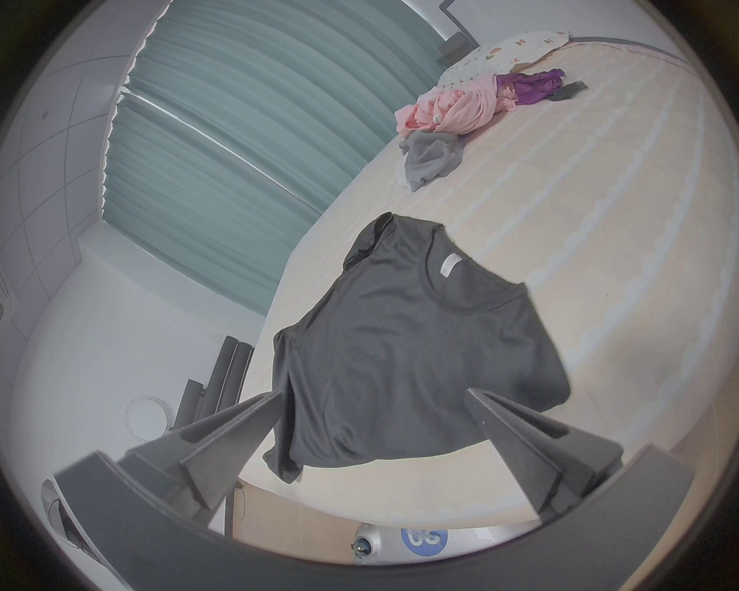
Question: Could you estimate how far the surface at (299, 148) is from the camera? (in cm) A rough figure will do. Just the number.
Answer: 124

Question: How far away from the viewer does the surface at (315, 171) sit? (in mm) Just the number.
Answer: 1377

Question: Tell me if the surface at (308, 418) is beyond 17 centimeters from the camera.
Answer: yes

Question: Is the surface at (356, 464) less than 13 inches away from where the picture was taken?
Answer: yes

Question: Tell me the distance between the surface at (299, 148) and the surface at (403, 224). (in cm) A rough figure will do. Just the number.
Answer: 143

